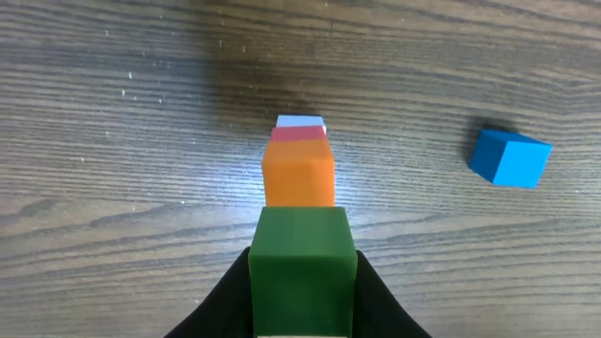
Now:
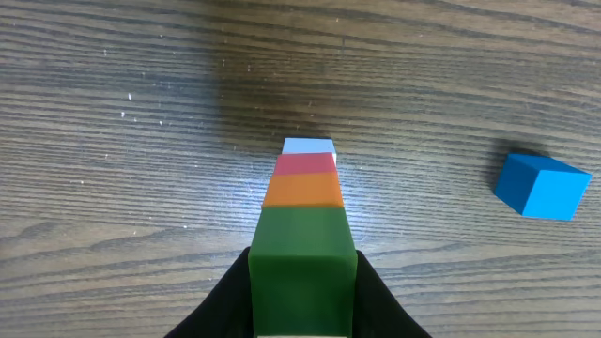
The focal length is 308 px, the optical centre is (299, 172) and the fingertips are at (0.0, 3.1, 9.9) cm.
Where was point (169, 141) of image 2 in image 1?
[168, 119]
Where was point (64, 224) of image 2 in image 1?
[64, 202]
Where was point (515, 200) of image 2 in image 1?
[486, 171]
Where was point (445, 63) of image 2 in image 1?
[424, 45]
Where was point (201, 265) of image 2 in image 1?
[198, 239]
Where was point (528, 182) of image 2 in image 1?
[498, 155]
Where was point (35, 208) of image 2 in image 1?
[35, 186]
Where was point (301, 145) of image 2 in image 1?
[293, 122]
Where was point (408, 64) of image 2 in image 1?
[390, 46]
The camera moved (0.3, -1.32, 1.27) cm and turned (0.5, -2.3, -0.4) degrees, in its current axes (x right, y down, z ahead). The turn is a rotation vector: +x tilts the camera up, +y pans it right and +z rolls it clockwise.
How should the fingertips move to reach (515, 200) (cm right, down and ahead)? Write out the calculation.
Same point in image 1: (486, 171)
Lens distortion: small
Corrected for the turn = (486, 171) rotated by (-0.5, 2.3, 0.4) degrees = (503, 175)
Shift in y = 175 - 200 = -25 px
Pixels from centre = 175 - 172 = 3 px
Depth = (focal length * move down - pixels from centre * move ahead) / shift = (308 * (-1.32) - 3 * 1.27) / (-25) = (-406.56 - 3.81) / (-25) = -410.37 / (-25) = 16.4 cm
Right of the camera = (x - centre x) * depth / focal length = (515 - 299) * 16.4 / 308 = 11.5 cm
Down from the camera = (y - centre y) * depth / focal length = (200 - 172) * 16.4 / 308 = 1.5 cm
Offset = (right, down, depth) - fingertips = (11.5, 1.5, 16.4) - (0.0, 3.1, 9.9) = (11.5, -1.6, 6.5) cm
Would the fingertips close on that exact spot? no
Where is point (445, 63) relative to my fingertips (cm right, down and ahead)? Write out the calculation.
Same point in image 1: (424, 45)
Lens distortion: small
Corrected for the turn = (424, 45) rotated by (-0.5, 2.3, 0.4) degrees = (439, 47)
Shift in y = 47 - 63 = -16 px
Pixels from centre = 47 - 172 = -125 px
Depth = (focal length * move down - pixels from centre * move ahead) / shift = (308 * (-1.32) - (-125) * 1.27) / (-16) = (-406.56 - (-158.75)) / (-16) = -247.81 / (-16) = 15.5 cm
Right of the camera = (x - centre x) * depth / focal length = (445 - 299) * 15.5 / 308 = 7.3 cm
Down from the camera = (y - centre y) * depth / focal length = (63 - 172) * 15.5 / 308 = -5.5 cm
Offset = (right, down, depth) - fingertips = (7.3, -5.5, 15.5) - (0.0, 3.1, 9.9) = (7.3, -8.6, 5.6) cm
Would the fingertips close on that exact spot? no
